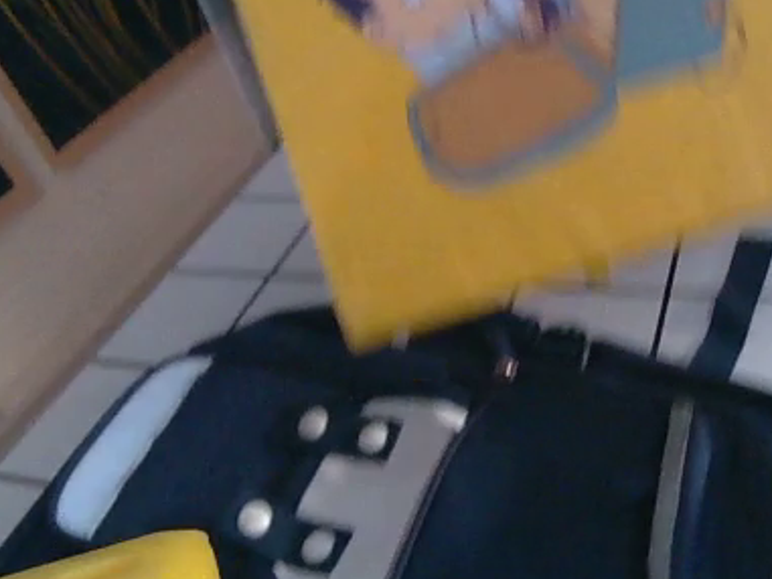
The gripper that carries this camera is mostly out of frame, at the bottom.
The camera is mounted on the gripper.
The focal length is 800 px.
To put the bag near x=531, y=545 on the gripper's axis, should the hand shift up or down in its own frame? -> down
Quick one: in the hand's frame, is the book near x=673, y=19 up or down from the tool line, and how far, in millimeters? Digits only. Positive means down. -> -43
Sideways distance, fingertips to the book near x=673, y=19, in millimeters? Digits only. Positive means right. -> +40
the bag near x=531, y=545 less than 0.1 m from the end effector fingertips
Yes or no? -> no
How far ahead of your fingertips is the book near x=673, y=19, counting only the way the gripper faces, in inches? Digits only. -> 6
